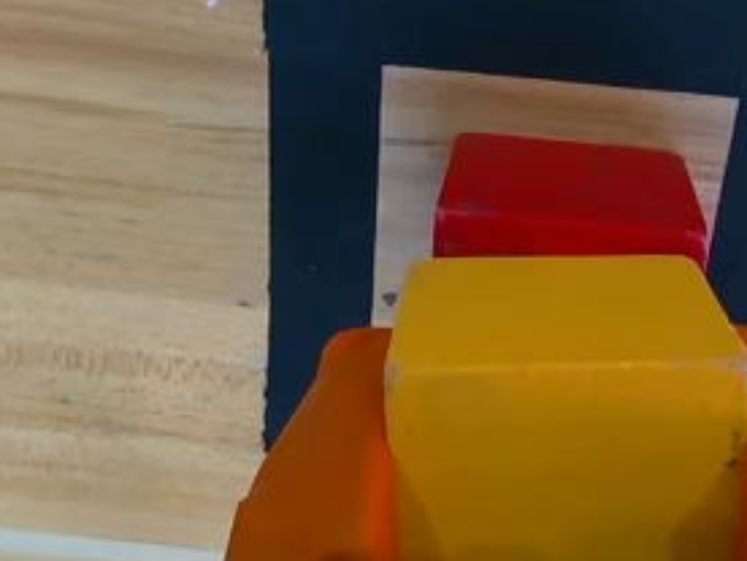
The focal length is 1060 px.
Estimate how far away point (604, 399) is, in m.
0.115
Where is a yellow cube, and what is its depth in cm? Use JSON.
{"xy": [569, 407], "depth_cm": 11.5}
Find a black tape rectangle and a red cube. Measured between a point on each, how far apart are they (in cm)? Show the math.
Black tape rectangle: pixel (320, 96), depth ≈ 18.7 cm
Red cube: pixel (569, 201), depth ≈ 15.9 cm
Gap in the image plane ≈ 4.7 cm
Depth gap = 18.7 - 15.9 = 2.8 cm
Straight-line distance = √(gap in the image plane² + depth gap²) = √(4.7² + 2.8²) = 5.5 cm
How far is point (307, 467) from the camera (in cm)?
11.3
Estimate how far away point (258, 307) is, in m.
0.205
